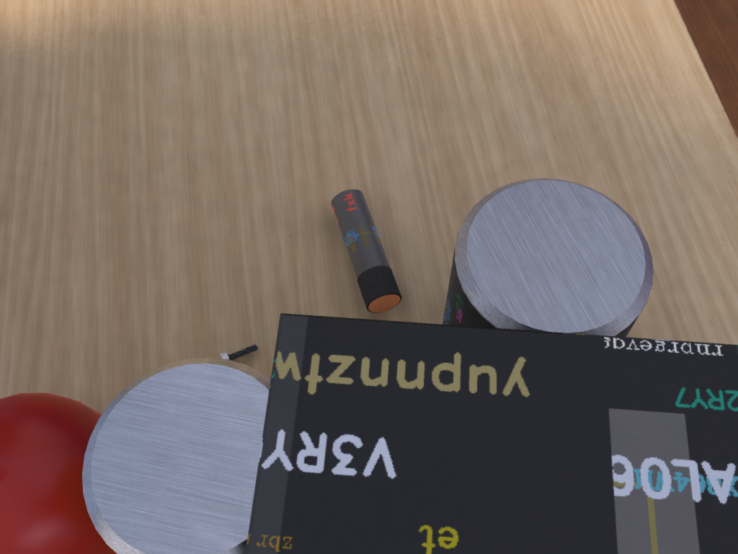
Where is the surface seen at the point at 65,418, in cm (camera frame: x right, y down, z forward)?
(-11.8, 5.5, 33.0)

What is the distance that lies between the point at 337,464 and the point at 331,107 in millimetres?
349

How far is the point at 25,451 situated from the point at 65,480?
1.8 centimetres

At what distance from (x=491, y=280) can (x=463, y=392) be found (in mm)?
135

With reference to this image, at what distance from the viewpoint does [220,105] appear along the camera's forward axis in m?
0.493

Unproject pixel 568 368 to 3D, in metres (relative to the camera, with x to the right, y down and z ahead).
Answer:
(0.043, 0.020, 0.181)

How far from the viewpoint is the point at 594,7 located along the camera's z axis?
531mm

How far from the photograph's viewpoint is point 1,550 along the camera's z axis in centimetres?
30.2

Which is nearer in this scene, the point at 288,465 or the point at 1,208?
the point at 288,465

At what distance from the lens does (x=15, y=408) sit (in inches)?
12.89

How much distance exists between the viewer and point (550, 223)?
32.1 centimetres

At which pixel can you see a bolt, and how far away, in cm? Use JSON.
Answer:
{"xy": [239, 353], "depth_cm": 41.0}

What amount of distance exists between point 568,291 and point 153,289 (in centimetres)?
22.2

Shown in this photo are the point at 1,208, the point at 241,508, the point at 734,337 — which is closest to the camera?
the point at 241,508

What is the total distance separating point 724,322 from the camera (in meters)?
0.423

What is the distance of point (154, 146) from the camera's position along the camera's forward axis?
47.9 centimetres

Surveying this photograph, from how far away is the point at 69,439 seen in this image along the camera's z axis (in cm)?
32.2

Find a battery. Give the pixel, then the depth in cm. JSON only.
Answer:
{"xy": [365, 251], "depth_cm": 42.3}
